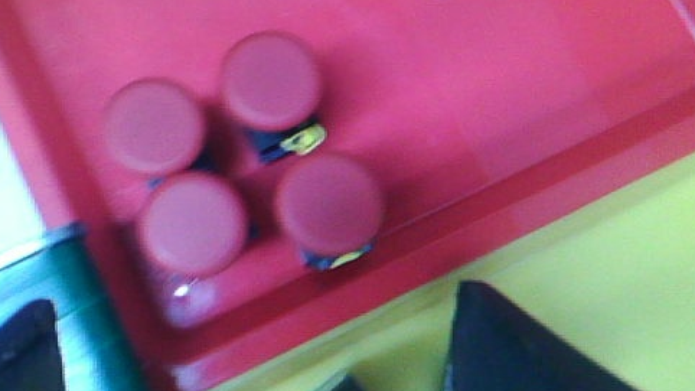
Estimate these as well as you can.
[request] side-to-side offset of the yellow tray located at 601,271 from fingertips
Report lengths in millimeters. Answer in JSON. Use signs: + is right.
[reply] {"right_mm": 152}
[request] How far do the fingertips need to slide left or right to match up with the red tray located at 483,9, in millimeters? Answer in JSON. Positive means right.
[reply] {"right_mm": 106}
[request] Quick check: fingertips to the yellow tray located at 601,271, along the approach axis, how far, in millimeters? Answer in JSON.
[reply] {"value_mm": 182}
[request] Measured only along the gripper's pointing direction, how far away from the fingertips is the red tray located at 483,9, in millimeters? Answer in JSON.
[reply] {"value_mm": 243}
